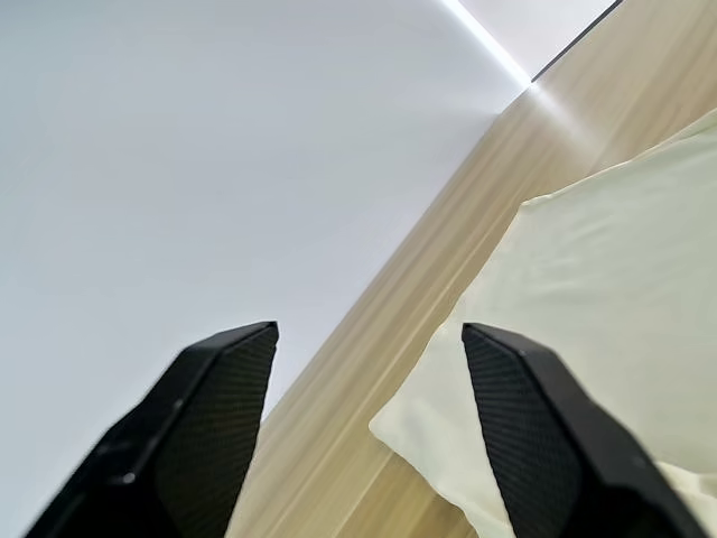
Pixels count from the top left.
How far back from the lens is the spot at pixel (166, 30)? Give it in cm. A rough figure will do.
63 cm.

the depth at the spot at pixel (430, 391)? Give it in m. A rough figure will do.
0.29 m.

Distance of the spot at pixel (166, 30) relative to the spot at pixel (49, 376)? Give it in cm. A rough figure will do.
66 cm.

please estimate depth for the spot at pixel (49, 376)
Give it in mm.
584 mm.

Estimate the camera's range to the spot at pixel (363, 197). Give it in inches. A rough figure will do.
29 in.

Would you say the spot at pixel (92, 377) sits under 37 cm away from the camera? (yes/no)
No.

